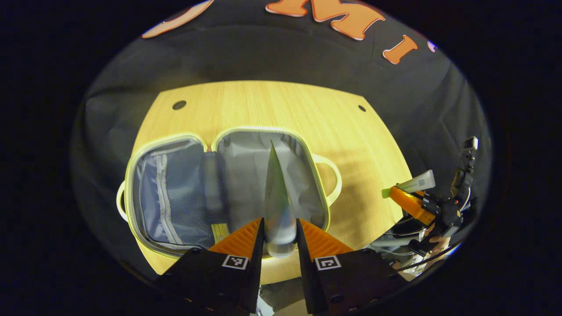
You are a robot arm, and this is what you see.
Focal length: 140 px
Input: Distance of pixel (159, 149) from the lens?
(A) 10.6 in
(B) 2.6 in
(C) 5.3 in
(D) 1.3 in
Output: A
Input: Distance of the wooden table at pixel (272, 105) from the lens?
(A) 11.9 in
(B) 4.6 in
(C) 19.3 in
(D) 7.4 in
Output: C
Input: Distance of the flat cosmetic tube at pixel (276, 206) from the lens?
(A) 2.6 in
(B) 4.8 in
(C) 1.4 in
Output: B
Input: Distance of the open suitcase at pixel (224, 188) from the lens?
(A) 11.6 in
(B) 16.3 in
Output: A
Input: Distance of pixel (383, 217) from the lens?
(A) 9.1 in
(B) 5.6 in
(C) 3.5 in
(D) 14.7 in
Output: D
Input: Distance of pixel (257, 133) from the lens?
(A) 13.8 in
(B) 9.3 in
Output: A
